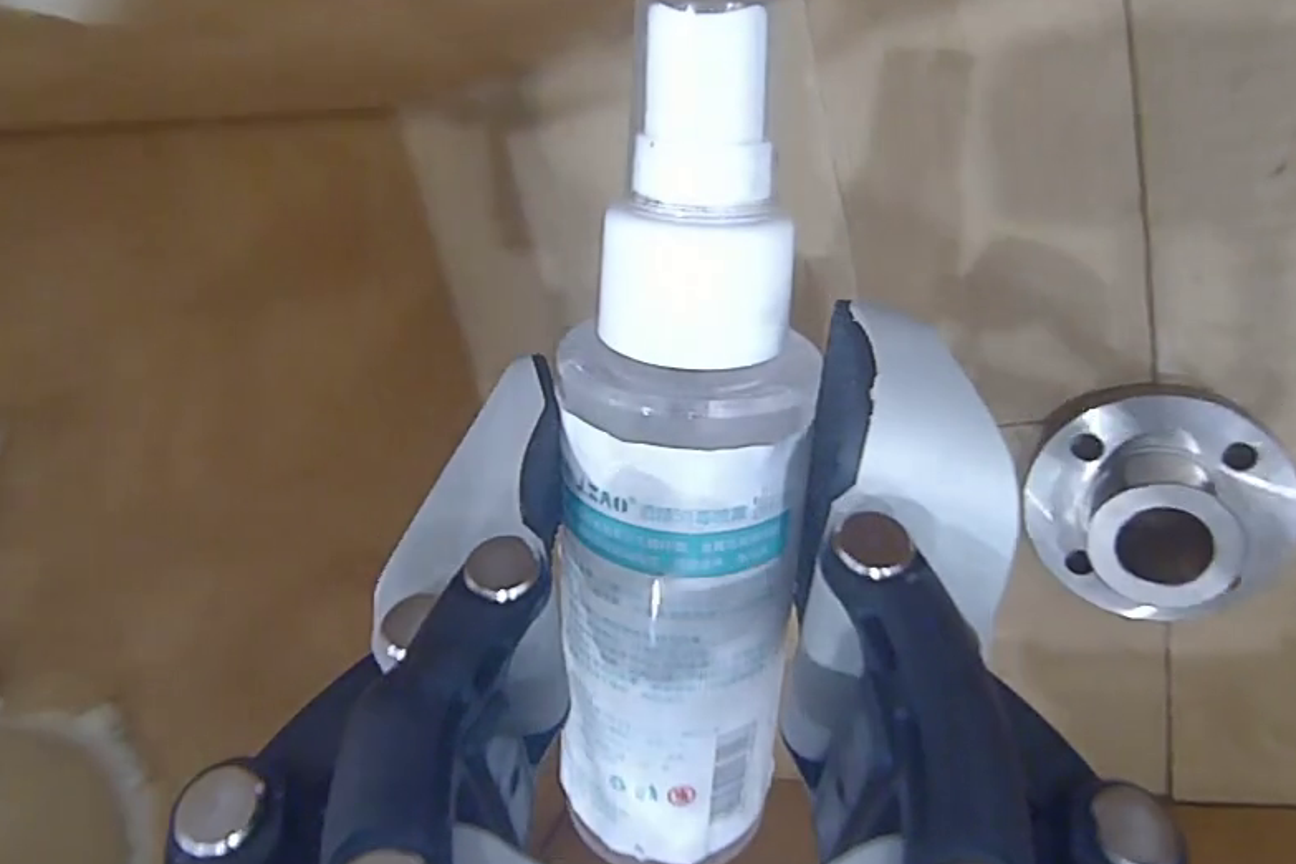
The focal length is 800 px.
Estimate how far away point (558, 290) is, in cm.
21.5
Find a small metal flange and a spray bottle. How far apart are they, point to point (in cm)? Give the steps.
Small metal flange: at (1162, 505), depth ≈ 15.7 cm
Spray bottle: at (692, 384), depth ≈ 10.0 cm
Offset across the image ≈ 9.9 cm
Depth offset = 15.7 - 10.0 = 5.7 cm
Distance = sqrt(offset across the image^2 + depth offset^2) = sqrt(9.9^2 + 5.7^2) = 11.4 cm
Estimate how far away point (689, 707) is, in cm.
11.9
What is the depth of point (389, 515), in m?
0.197
